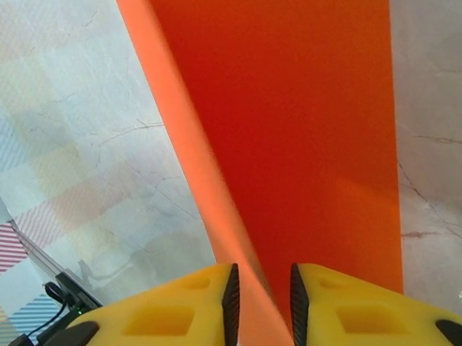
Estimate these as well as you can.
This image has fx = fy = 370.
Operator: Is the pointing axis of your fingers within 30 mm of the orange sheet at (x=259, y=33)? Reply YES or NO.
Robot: NO.
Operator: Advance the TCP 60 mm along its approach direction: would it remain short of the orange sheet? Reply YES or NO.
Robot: NO.
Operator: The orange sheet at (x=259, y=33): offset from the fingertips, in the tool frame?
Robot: 1 mm left, 54 mm up, 39 mm forward.
